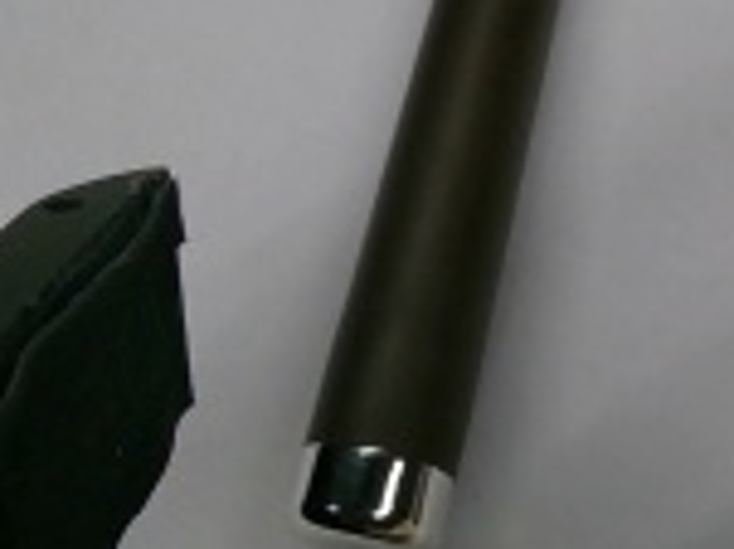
The comb @ <459, 177> has a depth from the camera of 5.3 inches.
Going straight from the spot at <585, 502> to the spot at <70, 371> covers 3.0 inches.
Between the spot at <668, 531> and the spot at <7, 94>, the one closer to the camera is the spot at <668, 531>.
